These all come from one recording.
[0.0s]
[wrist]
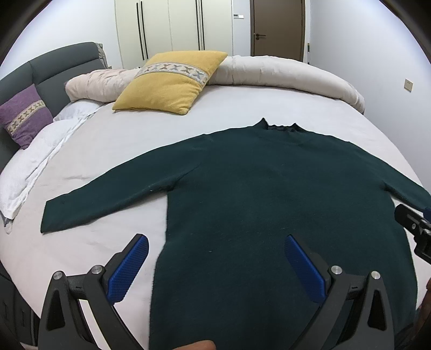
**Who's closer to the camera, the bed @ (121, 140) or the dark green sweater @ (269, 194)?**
the dark green sweater

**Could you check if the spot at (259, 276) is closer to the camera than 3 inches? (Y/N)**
N

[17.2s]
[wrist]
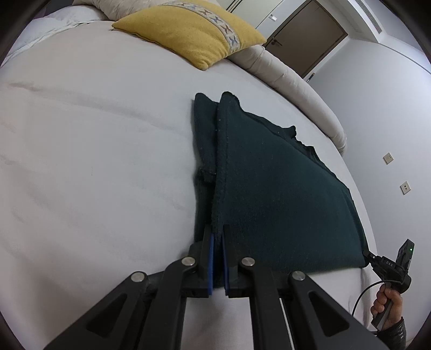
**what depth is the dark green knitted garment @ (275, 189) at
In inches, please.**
roughly 7.5 inches

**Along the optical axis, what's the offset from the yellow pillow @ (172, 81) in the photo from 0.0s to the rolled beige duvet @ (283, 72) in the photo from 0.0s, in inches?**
roughly 4.1 inches

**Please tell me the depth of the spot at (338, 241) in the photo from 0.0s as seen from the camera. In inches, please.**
roughly 7.0 inches

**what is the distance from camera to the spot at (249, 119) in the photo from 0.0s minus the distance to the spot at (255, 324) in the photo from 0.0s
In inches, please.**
roughly 13.4 inches

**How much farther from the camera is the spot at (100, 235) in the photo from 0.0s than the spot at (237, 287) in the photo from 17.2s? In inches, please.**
6.6 inches

